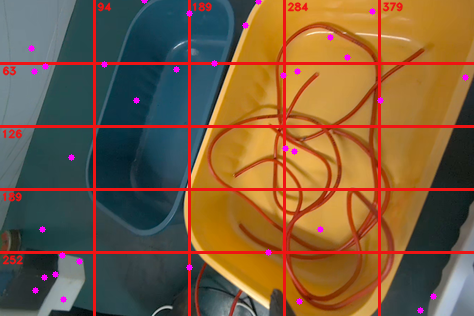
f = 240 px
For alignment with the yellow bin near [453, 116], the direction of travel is right.
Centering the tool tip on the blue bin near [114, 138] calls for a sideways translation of 6.0 in to the left.
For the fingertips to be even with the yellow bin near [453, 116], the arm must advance 2.8 in.
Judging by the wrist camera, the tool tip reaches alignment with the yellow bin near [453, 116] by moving up.
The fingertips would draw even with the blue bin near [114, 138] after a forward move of 9.5 in.
